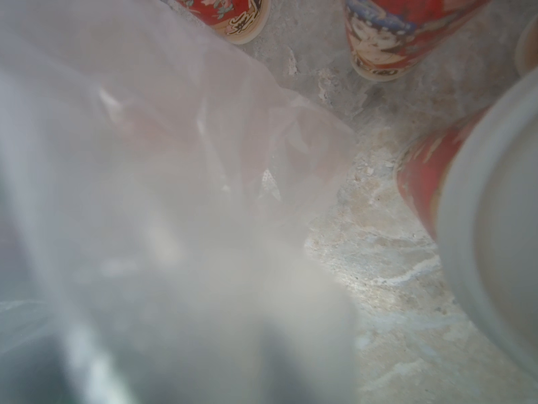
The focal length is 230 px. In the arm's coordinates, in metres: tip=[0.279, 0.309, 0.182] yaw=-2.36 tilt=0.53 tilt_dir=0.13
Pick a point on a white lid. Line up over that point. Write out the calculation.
White lid: at (507, 207)
Going straight down, the gripper lands at: (305, 230)
Offset right in the image: about 0.070 m
Offset up in the image: about 0.056 m
Image right, in the arm's axes = (cos(yaw), sin(yaw)) = (cos(-2.36), sin(-2.36)) = (-0.710, -0.704)
Image up, in the arm's axes = (-sin(yaw), cos(yaw)) = (0.704, -0.710)
Move = offset right * image right + offset up * image up = 0.070 * (-0.710, -0.704) + 0.056 * (0.704, -0.710) = (-0.010, -0.089) m
Target = tip + move = (0.279, 0.309) + (-0.010, -0.089) = (0.269, 0.220) m
Distance to move = sqrt((-0.010)^2 + (-0.089)^2) = 0.090 m
Lined up already (within 0.02 m)? 0.090 >= 0.02, so no
